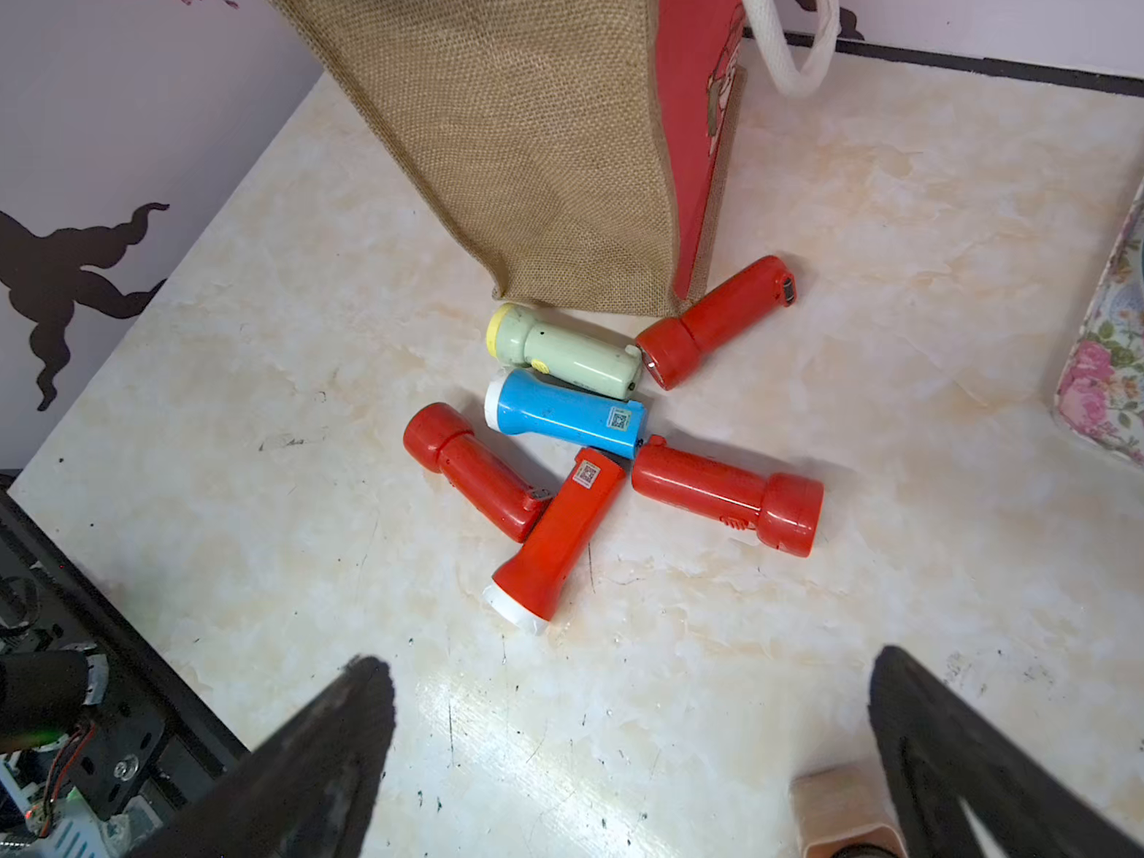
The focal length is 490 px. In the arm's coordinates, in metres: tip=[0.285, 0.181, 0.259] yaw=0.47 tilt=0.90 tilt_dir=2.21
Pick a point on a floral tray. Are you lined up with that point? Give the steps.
Floral tray: pixel (1127, 399)
Going straight down, the gripper lands at: (713, 654)
Error right in the picture ~ 0.268 m
Error up in the picture ~ 0.140 m
Picture right, in the arm's axes = (cos(yaw), sin(yaw)) = (cos(0.47), sin(0.47)) = (0.892, 0.453)
Picture up, in the arm's axes = (-sin(yaw), cos(yaw)) = (-0.453, 0.892)
Move = error right * picture right + error up * picture up = 0.268 * (0.892, 0.453) + 0.140 * (-0.453, 0.892) = (0.176, 0.246) m
New position = tip + move = (0.285, 0.181) + (0.176, 0.246) = (0.461, 0.427) m
Length of the move = sqrt(0.176**2 + 0.246**2) = 0.302 m
Lined up (within 0.02 m)? 0.302 >= 0.02, so no
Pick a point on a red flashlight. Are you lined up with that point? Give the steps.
Red flashlight: pixel (674, 342)
Going straight down, the gripper lands at: (713, 654)
Error right in the picture ~ -0.014 m
Error up in the picture ~ 0.187 m
Picture right, in the arm's axes = (cos(yaw), sin(yaw)) = (cos(0.47), sin(0.47)) = (0.892, 0.453)
Picture up, in the arm's axes = (-sin(yaw), cos(yaw)) = (-0.453, 0.892)
Move = error right * picture right + error up * picture up = -0.014 * (0.892, 0.453) + 0.187 * (-0.453, 0.892) = (-0.097, 0.160) m
New position = tip + move = (0.285, 0.181) + (-0.097, 0.160) = (0.188, 0.341) m
Length of the move = sqrt((-0.097)**2 + 0.160**2) = 0.187 m
Lined up (within 0.02 m)? 0.187 >= 0.02, so no
